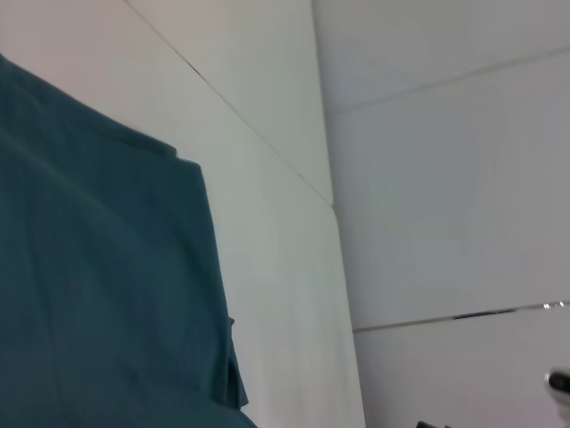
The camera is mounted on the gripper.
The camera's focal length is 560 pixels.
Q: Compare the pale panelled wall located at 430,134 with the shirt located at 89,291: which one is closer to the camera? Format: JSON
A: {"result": "shirt"}
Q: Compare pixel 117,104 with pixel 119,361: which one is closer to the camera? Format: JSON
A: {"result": "pixel 119,361"}
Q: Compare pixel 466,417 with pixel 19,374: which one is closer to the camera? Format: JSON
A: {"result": "pixel 19,374"}
